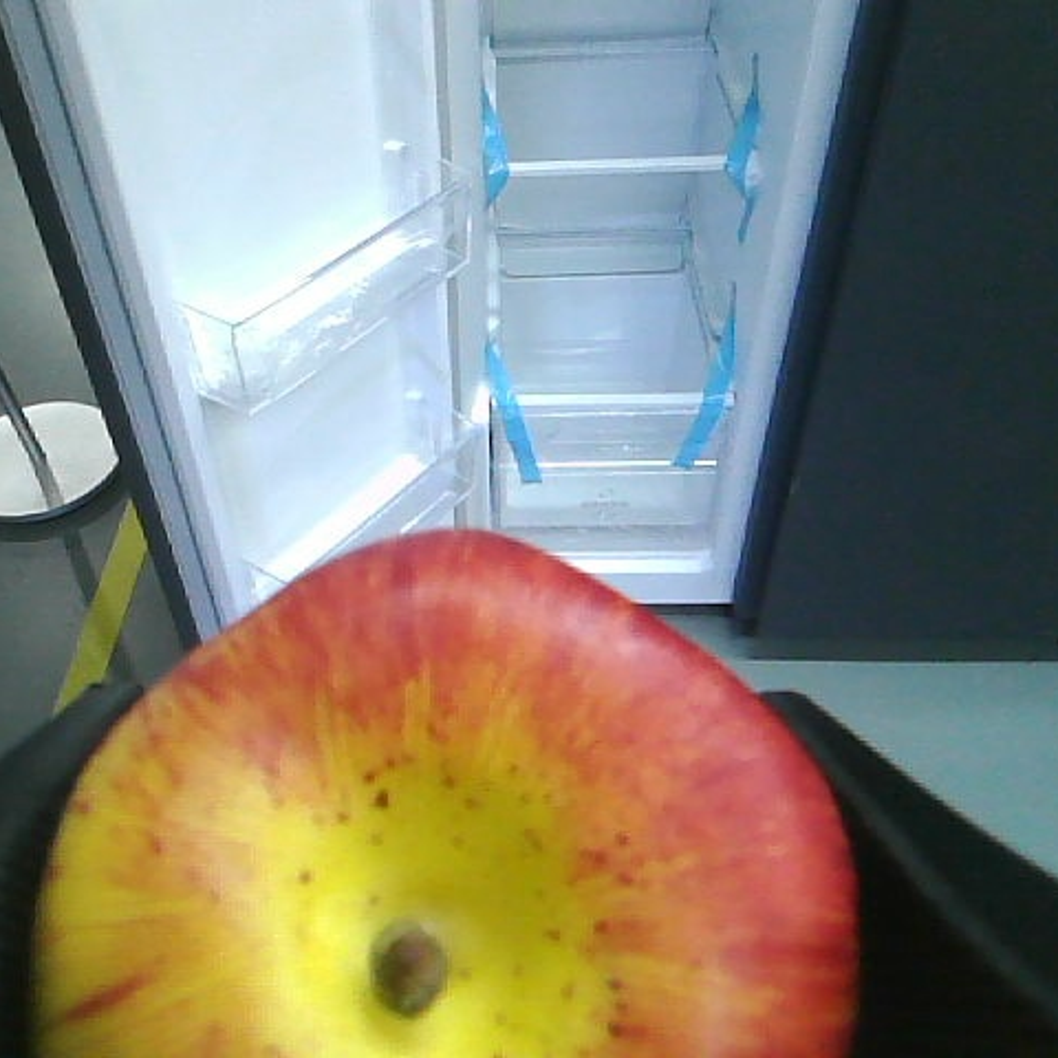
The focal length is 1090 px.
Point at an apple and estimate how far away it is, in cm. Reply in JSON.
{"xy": [450, 810], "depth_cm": 8.8}
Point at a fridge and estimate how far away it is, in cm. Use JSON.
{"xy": [413, 265], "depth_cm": 90.2}
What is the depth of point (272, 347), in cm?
79.5
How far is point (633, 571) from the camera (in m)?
1.47
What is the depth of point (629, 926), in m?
0.08
